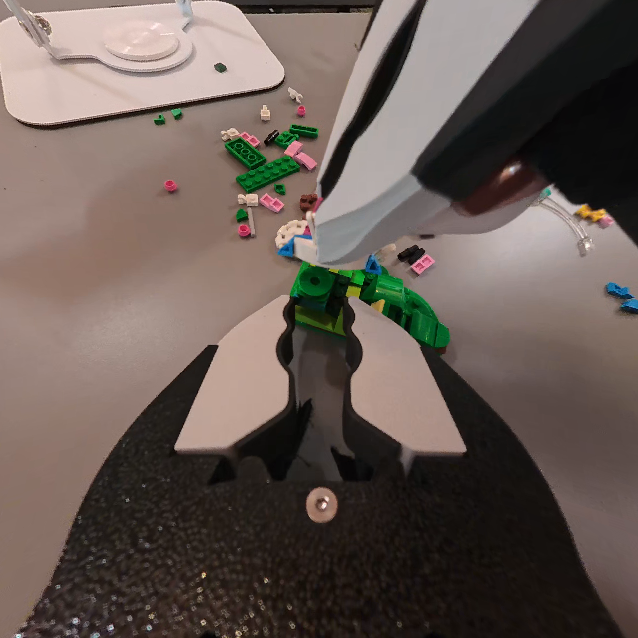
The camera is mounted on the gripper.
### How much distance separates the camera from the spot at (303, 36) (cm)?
29.5

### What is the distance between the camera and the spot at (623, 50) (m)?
0.031

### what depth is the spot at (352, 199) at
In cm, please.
7.1

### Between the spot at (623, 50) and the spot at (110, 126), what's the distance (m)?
0.295

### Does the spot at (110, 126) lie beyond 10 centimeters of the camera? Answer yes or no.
yes

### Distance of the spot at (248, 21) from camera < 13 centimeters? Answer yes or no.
no

